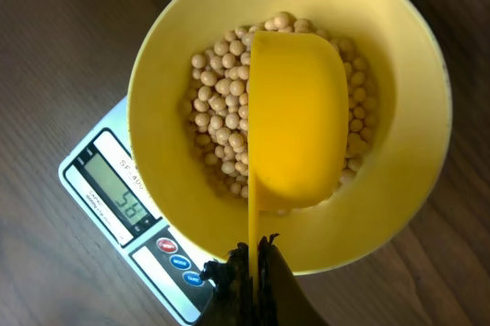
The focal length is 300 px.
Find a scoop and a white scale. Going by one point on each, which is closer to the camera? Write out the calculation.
Scoop: pixel (299, 106), depth ≈ 8.4 cm
White scale: pixel (98, 173), depth ≈ 19.8 cm
Compare the depths: 8.4 < 19.8
Closer: scoop
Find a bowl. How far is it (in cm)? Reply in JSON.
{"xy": [334, 231], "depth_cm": 13.2}
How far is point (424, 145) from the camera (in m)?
0.11
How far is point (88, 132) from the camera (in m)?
0.21
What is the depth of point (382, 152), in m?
0.14
